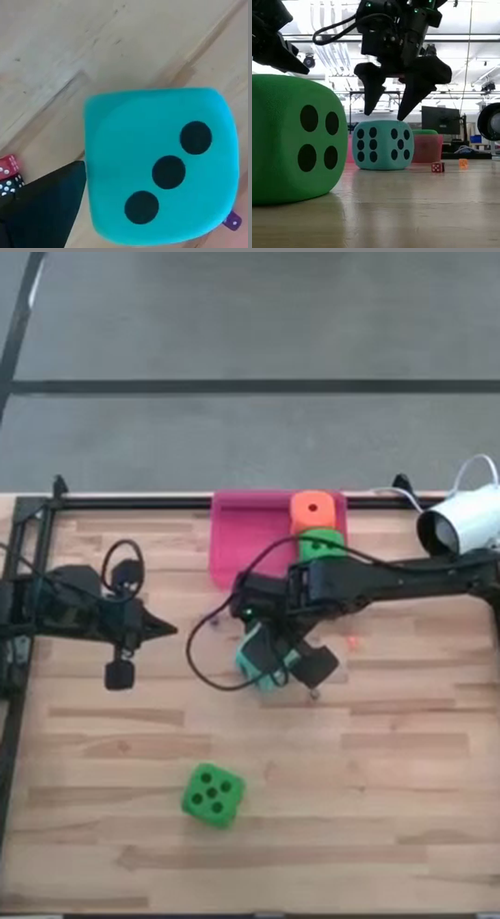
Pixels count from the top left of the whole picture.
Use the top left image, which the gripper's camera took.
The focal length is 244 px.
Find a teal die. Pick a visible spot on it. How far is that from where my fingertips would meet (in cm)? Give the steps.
Where the fingertips would meet: at (178, 174), depth ≈ 10.9 cm
Teal die: at (160, 174), depth ≈ 11.7 cm
Forward = object depth − fingertip depth = 11.7 − 10.9 = 0.8 cm
Right of the fingertips ≈ -0.8 cm
Down from the fingertips ≈ 0.1 cm
Total distance = √(forward² + right² + down²) = √(0.8² + (-0.8)² + 0.1²) = 1.1 cm
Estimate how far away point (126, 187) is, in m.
0.115
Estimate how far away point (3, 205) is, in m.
0.066
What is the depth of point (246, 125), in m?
0.214
